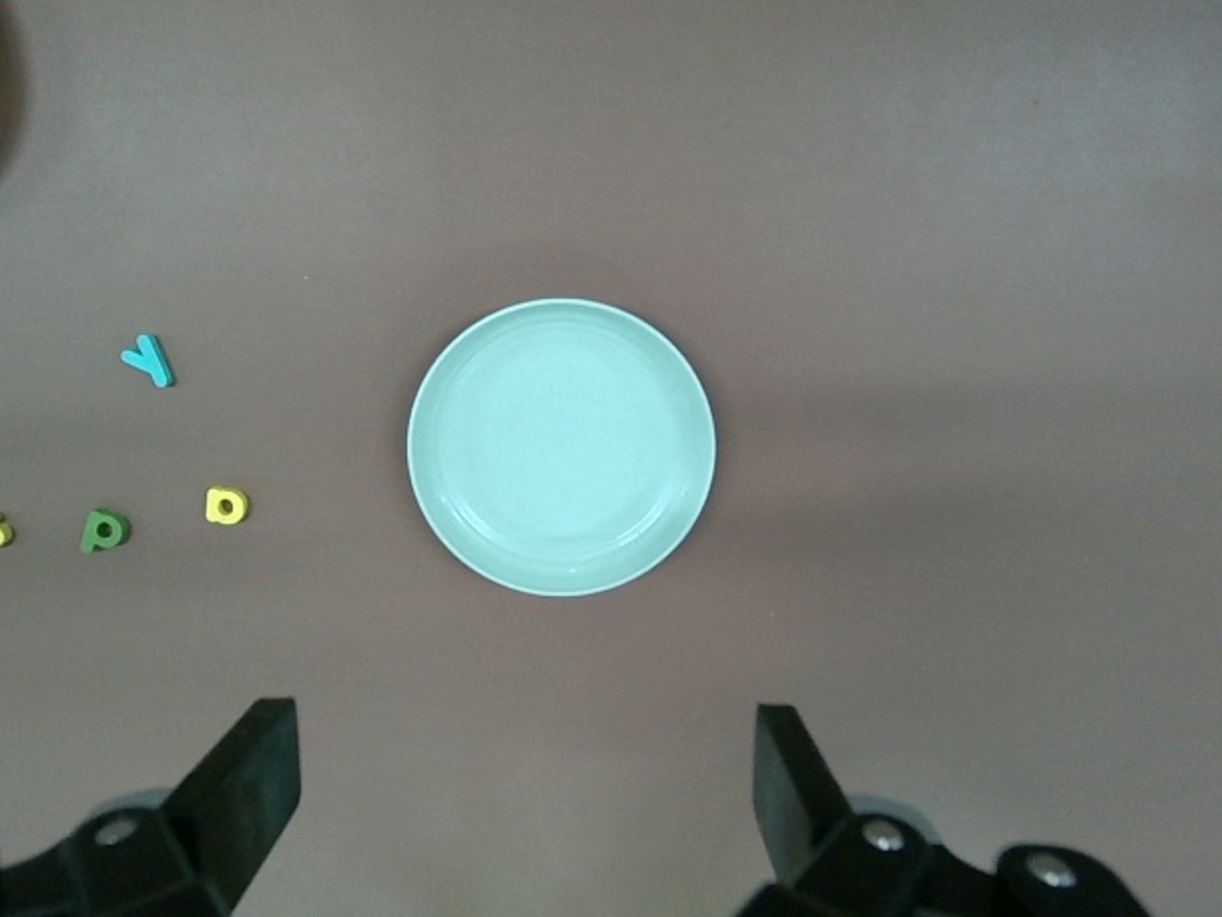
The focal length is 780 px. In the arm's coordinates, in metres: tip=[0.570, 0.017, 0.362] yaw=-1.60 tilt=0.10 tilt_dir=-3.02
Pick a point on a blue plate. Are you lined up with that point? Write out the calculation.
Blue plate: pixel (560, 446)
Spot straight below the gripper: (554, 414)
Gap right in the image ≈ 0.004 m
Gap up in the image ≈ -0.022 m
Image right, in the arm's axes = (cos(yaw), sin(yaw)) = (cos(-1.60), sin(-1.60)) = (-0.029, -1.000)
Image up, in the arm's axes = (-sin(yaw), cos(yaw)) = (1.000, -0.029)
Move = gap right × image right + gap up × image up = 0.004 × (-0.029, -1.000) + (-0.022) × (1.000, -0.029) = (-0.022, -0.003) m
Goal = tip + move = (0.570, 0.017) + (-0.022, -0.003) = (0.548, 0.014) m
Distance to move = √((-0.022)² + (-0.003)²) = 0.022 m
Lined up (within 0.02 m)? 0.022 ≥ 0.02, so no
